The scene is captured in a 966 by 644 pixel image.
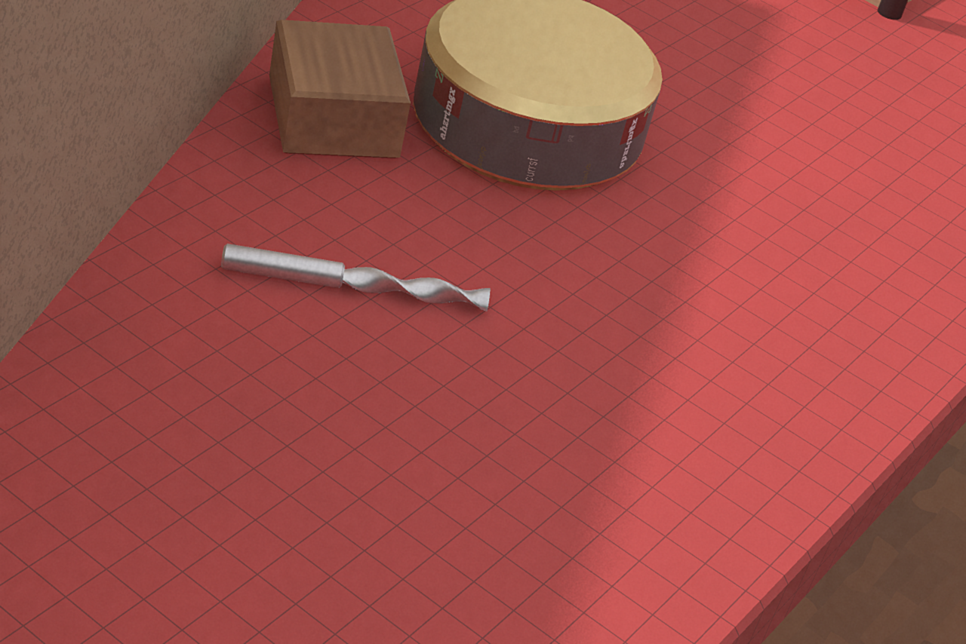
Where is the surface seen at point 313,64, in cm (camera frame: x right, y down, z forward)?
(-5.7, -8.7, 60.1)

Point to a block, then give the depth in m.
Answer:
(338,90), 0.592 m

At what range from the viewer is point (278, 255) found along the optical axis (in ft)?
1.795

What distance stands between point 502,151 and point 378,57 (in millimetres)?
55

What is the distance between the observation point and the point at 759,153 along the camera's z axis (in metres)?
0.660

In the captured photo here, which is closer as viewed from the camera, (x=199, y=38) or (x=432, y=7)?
(x=199, y=38)

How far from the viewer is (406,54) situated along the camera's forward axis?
66.6 cm

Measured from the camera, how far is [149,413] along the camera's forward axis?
495 millimetres

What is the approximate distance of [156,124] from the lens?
56.3 centimetres

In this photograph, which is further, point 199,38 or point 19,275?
point 199,38

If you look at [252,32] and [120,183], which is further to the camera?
[252,32]

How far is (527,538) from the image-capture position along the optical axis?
1.595 ft

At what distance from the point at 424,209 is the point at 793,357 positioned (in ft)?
0.430

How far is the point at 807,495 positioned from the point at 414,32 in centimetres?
25.7

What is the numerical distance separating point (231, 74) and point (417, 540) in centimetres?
21.9

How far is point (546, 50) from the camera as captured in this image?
0.619 m

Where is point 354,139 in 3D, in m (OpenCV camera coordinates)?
(-0.044, -0.062, 0.602)

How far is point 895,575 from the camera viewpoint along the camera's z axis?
1515 mm
